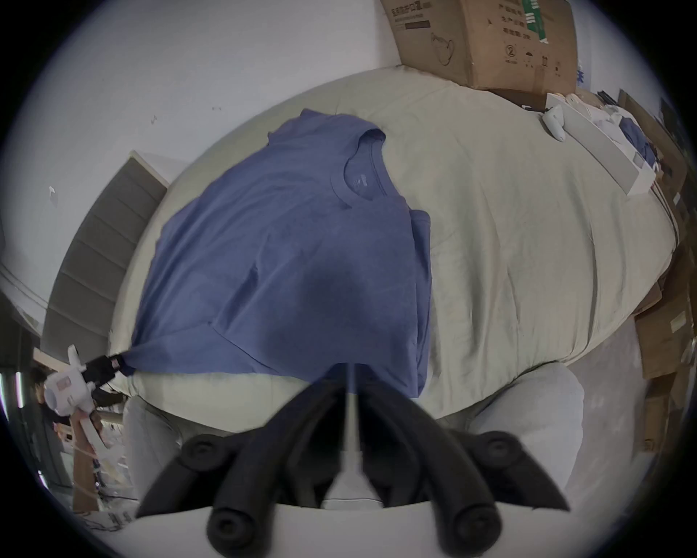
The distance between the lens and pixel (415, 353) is 14.3cm.
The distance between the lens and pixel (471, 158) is 21.9cm.
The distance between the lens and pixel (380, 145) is 27.4cm.
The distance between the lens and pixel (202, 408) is 18.6cm.
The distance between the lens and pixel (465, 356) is 13.9cm.
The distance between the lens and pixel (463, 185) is 20.4cm.
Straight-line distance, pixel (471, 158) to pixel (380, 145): 13.7cm.
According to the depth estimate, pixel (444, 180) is 21.4cm from the camera.
